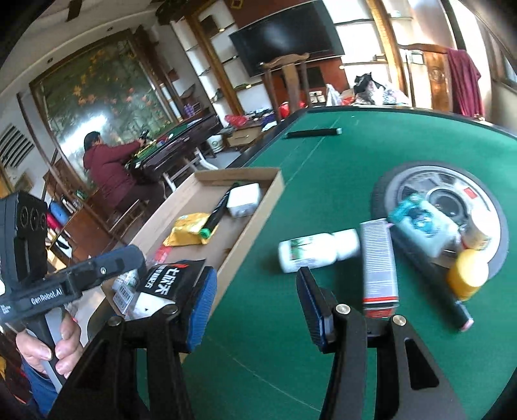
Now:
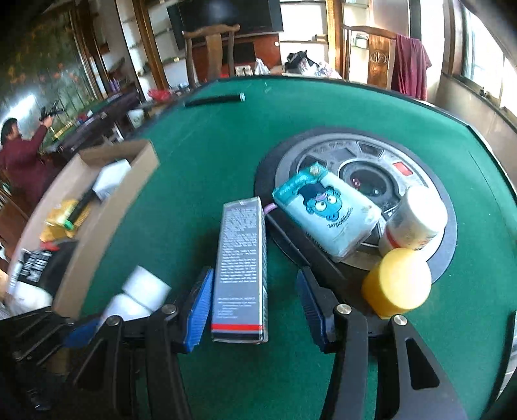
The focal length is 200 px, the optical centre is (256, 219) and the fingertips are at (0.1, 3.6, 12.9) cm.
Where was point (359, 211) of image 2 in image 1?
[443, 227]
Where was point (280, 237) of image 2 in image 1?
[397, 245]
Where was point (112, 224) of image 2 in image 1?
[253, 236]
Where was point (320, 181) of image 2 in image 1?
[418, 206]
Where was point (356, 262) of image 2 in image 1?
[442, 263]
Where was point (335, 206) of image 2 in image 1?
[429, 224]
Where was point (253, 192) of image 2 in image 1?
[371, 214]
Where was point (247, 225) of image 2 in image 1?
[380, 236]
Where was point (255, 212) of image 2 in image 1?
[384, 228]
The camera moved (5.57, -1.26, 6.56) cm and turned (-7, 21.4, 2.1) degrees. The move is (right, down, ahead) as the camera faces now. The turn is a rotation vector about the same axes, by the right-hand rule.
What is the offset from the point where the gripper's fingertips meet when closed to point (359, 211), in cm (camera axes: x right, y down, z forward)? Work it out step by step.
Match in image 1: (443, 227)
Lens distortion: too large to triangulate
Estimated depth: about 13.0 cm
Right of the camera: about 7.4 cm
Down from the camera: about -0.6 cm
From the fingertips = (right, down, depth) - fingertips = (7.4, -0.6, 13.0) - (0.1, 3.6, 12.9) = (7.3, -4.2, 0.1) cm
Between the fingers? no
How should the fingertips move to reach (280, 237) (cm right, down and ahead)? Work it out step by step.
Match in image 1: (397, 245)
Lens distortion: too large to triangulate
Estimated depth: about 14.4 cm
Right of the camera = (x - centre x) * depth / focal length = (280 - 256) * 14.4 / 200 = 1.7 cm
Down from the camera = (y - centre y) * depth / focal length = (237 - 219) * 14.4 / 200 = 1.3 cm
From the fingertips = (right, down, depth) - fingertips = (1.7, 1.3, 14.4) - (0.1, 3.6, 12.9) = (1.6, -2.3, 1.5) cm
Between the fingers? no
